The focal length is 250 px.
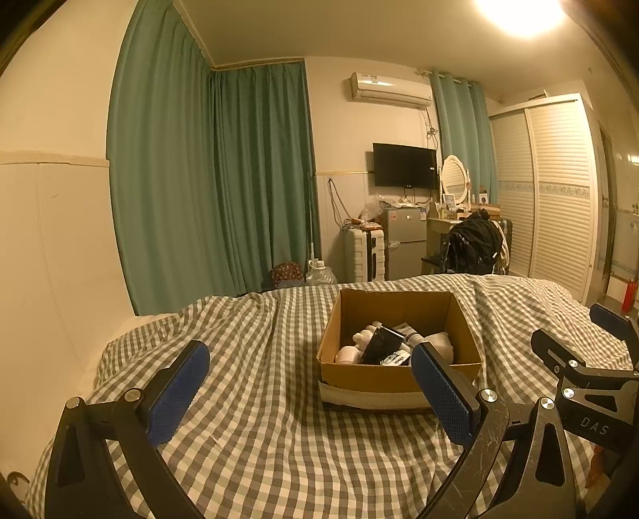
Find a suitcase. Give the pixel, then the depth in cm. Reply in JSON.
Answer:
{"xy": [366, 256], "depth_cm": 194.7}

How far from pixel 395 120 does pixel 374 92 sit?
0.381 m

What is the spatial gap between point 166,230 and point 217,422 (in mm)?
1144

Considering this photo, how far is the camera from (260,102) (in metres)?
1.941

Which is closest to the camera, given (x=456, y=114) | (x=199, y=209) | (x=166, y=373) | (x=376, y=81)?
(x=166, y=373)

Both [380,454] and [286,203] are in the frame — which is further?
[286,203]

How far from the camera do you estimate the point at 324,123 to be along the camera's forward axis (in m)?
2.039

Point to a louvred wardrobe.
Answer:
[547,192]

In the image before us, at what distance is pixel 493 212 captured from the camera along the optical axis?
1.874 meters

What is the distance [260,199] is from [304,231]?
0.526 m

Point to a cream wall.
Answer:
(48,240)

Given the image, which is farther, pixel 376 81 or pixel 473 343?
pixel 376 81

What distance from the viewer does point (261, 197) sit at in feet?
7.277

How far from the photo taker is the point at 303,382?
34.5 cm

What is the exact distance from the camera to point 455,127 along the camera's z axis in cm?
202.3

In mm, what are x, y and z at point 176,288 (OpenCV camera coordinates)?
(-702, 78, 1161)

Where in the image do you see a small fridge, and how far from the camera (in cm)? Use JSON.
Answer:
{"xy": [403, 244], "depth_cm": 198.8}

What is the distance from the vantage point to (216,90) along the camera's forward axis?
1767 millimetres

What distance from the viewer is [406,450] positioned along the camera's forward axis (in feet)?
0.765

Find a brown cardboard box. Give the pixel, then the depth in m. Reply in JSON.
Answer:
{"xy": [399, 377], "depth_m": 0.259}

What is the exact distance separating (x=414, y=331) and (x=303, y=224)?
205.0cm

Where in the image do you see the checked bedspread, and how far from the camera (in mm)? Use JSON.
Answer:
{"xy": [260, 399], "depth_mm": 289}

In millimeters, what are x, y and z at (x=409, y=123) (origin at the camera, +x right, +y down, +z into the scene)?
(1039, -1556, 2057)
